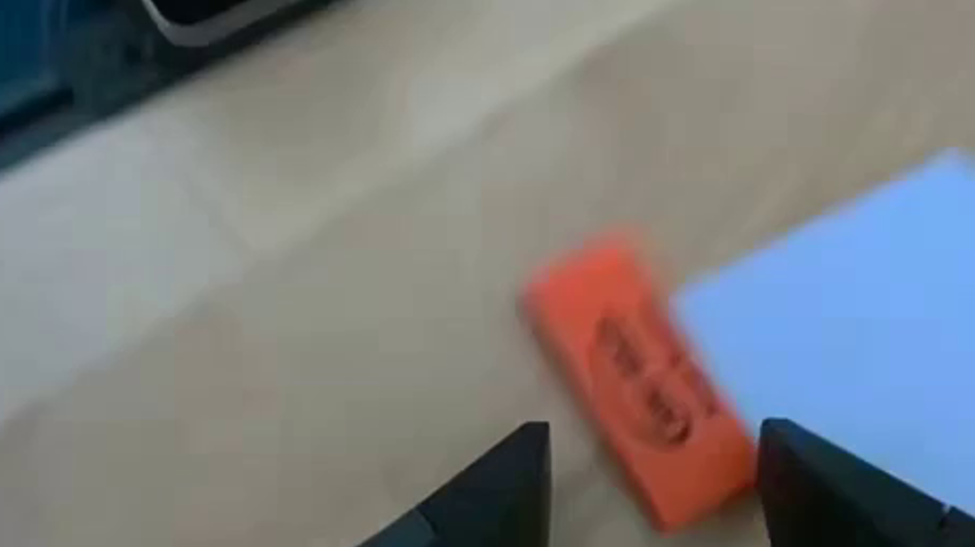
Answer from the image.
The red eraser is roughly 2.1 cm across.
The overall length of the red eraser works out to 5.1 cm.
The red eraser appears at a camera distance of 11.5 cm.
